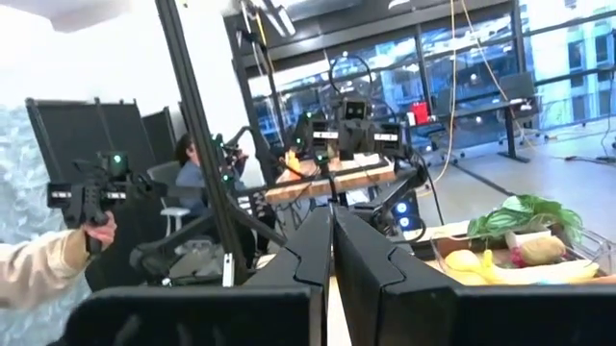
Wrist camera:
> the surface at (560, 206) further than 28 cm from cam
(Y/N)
Y
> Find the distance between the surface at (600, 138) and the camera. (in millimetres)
The depth is 4004 mm.
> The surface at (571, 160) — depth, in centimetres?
I'd estimate 367.0 cm.
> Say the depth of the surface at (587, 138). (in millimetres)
About 4135 mm.
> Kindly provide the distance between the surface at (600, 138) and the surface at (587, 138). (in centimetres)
They're about 13.7 cm apart.
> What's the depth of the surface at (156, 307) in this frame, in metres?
Roughly 0.034 m from the viewpoint.
